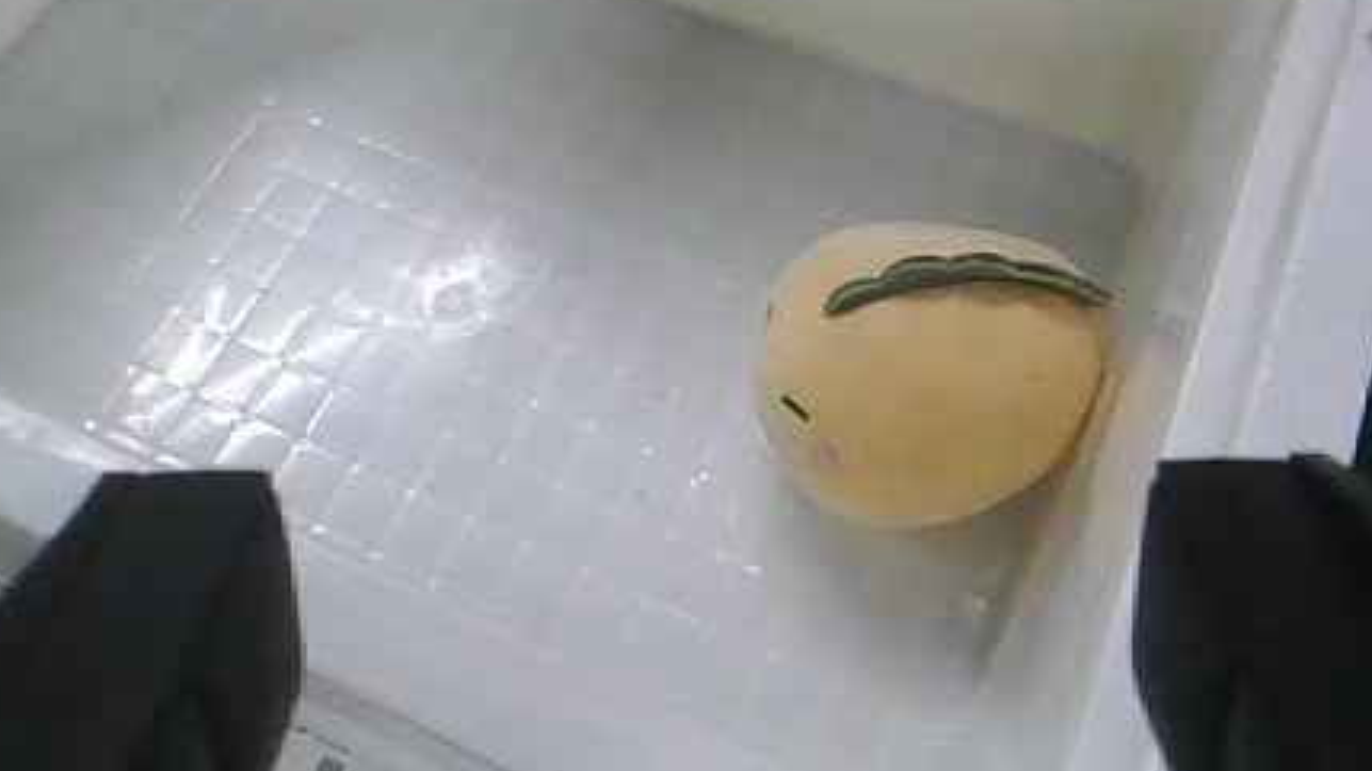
Estimate the distance from the camera to the yellow plush fruit near x=925, y=375. -> ~35.7 cm
Would you say the yellow plush fruit near x=925, y=375 is wider than 19 cm? -> No
